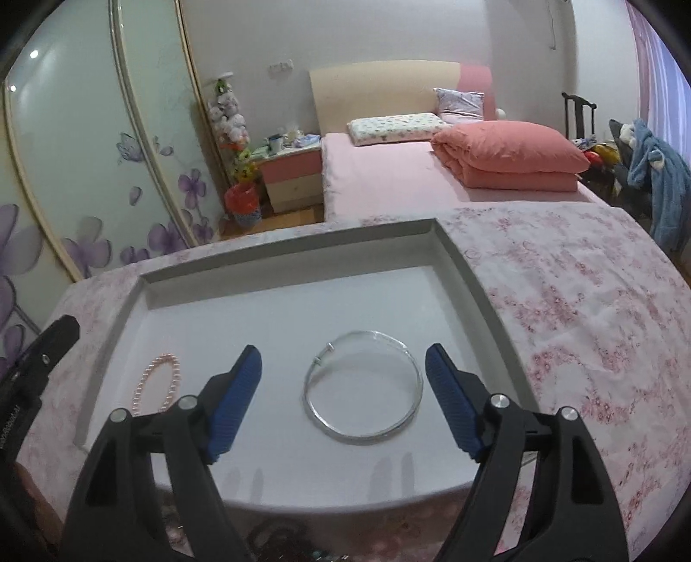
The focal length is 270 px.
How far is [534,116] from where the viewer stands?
1.63 meters

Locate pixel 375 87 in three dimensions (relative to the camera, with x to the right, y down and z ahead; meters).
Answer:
(0.232, -1.427, 1.559)

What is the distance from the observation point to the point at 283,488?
0.12 m

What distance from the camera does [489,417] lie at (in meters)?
0.06

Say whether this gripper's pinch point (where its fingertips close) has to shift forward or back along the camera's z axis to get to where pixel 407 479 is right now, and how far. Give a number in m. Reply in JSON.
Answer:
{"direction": "back", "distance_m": 0.018}

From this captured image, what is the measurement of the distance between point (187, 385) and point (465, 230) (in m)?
0.30

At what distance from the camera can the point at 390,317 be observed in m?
0.20

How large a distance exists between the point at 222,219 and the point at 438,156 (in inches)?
64.07

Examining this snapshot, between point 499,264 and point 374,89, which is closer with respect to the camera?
point 499,264

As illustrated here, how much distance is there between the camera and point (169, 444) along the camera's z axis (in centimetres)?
5.0

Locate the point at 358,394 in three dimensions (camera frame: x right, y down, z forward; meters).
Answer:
(0.009, 0.070, 0.155)

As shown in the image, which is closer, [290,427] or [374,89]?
[290,427]

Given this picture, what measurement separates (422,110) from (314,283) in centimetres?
204.6

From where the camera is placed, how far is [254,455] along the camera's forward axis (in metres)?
0.13

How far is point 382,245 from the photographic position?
0.772 ft

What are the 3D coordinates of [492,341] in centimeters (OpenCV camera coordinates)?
(9.3, 3.7, 14.7)

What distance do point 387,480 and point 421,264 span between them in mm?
175

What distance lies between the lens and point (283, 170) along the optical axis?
67.78 inches

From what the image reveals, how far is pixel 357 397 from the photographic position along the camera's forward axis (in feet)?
0.51

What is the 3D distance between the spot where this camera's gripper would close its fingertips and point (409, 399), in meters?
0.06

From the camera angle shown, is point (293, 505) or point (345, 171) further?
point (345, 171)

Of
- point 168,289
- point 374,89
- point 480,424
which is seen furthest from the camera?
point 374,89

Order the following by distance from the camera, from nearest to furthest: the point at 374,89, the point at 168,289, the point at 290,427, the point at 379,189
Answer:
the point at 290,427, the point at 168,289, the point at 379,189, the point at 374,89

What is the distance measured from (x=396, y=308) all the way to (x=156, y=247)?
56.00 inches

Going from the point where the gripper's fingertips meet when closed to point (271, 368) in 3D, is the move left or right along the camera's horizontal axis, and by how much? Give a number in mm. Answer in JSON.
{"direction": "left", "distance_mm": 53}

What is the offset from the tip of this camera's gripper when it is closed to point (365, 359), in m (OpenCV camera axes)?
(0.013, 0.015, 0.044)

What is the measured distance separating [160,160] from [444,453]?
1693 millimetres
